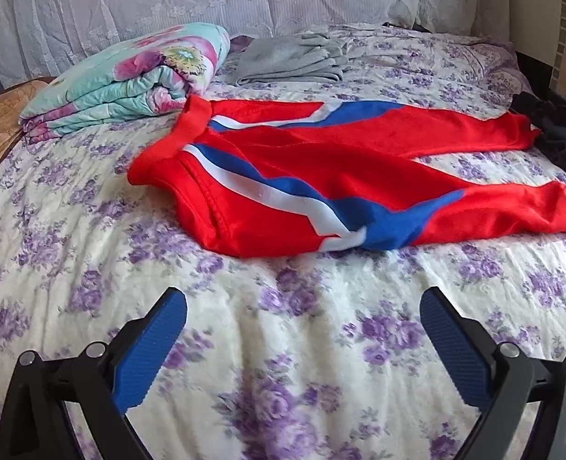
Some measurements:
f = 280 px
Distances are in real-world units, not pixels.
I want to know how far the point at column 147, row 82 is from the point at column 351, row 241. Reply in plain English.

Going straight from the point at column 147, row 82 to the point at column 351, row 241 covers 16.9in.

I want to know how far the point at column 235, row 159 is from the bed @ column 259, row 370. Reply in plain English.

Going straight from the point at column 235, row 159 to the bed @ column 259, row 370 covers 8.0in.

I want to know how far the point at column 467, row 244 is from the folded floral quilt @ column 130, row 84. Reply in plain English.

Going straight from the point at column 467, row 244 to the folded floral quilt @ column 130, row 84 covers 21.3in.

